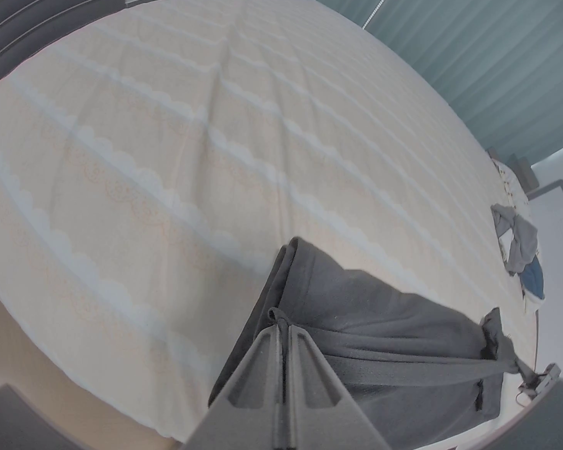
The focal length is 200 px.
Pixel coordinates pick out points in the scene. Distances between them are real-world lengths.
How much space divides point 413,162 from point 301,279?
0.299m

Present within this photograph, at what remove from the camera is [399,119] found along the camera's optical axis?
1.135 feet

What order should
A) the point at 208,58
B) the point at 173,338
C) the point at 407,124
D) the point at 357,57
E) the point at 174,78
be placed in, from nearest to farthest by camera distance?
the point at 173,338 < the point at 174,78 < the point at 208,58 < the point at 407,124 < the point at 357,57

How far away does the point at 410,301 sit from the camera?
18.9 centimetres

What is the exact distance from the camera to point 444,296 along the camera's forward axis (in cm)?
21.9

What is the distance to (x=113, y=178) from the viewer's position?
0.122m

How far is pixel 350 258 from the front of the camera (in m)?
0.178

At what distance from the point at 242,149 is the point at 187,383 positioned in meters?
0.190

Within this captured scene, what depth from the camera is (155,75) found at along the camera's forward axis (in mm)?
170

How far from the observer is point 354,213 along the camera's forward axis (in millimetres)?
200

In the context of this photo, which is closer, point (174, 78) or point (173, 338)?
point (173, 338)

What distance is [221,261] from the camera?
13.7 cm

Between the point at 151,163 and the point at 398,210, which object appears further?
the point at 398,210

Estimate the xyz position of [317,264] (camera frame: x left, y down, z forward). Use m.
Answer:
(-0.029, 0.031, 0.156)

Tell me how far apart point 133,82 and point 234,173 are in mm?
165

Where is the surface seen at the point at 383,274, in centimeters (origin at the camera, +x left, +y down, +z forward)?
(-10.5, 5.0, 18.8)

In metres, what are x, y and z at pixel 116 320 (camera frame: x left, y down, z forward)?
(0.106, 0.061, 0.096)

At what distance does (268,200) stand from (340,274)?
0.088 m

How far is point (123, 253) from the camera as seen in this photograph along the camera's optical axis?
111 mm

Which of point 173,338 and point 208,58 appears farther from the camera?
point 208,58

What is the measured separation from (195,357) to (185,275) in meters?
0.055

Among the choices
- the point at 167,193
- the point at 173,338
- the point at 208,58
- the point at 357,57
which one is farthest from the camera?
the point at 357,57

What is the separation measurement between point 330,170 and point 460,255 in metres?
0.286
